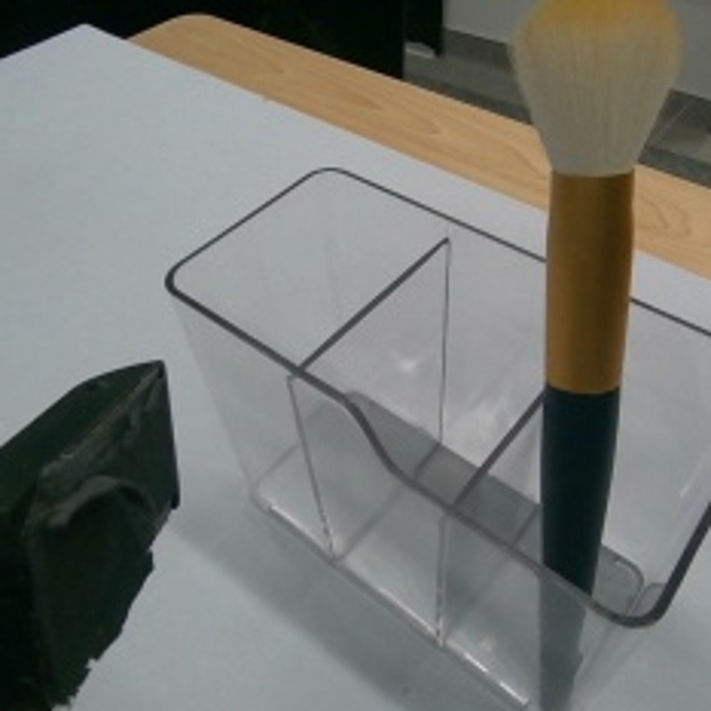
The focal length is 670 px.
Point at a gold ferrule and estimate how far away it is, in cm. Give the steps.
Location: (590, 224)
Edges: (590, 178), (590, 392)
Span in the image = 392 - 178 = 214 px
Actual span: about 4.4 cm
Depth = focal length * actual span / span in the image = 670 * 4.4 / 214 = 13.8 cm
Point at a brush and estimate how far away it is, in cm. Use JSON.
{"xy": [596, 47], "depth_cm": 11.1}
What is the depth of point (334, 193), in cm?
18.6
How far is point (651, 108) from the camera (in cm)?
11.7
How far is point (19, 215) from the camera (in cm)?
34.6
